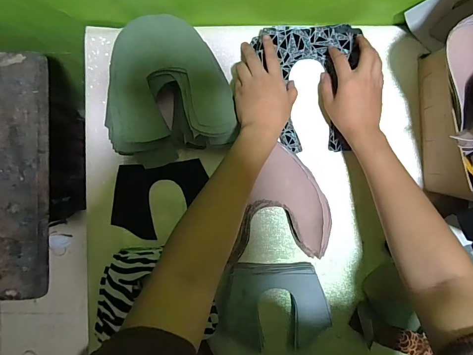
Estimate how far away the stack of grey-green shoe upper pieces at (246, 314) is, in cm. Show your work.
Endpoints: (218, 307), (329, 307)
Actual span ≈ 16.8 cm
Span in the image = 329 - 218 = 111 px
Focal length ≈ 320 px
Distance = focal length * actual span / span in the image = 320 * 16.8 / 111 = 48.4 cm
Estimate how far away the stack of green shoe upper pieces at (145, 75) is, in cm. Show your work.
Endpoints: (159, 14), (159, 166)
Actual span ≈ 21.8 cm
Span in the image = 166 - 14 = 152 px
Distance = focal length * actual span / span in the image = 320 * 21.8 / 152 = 45.9 cm
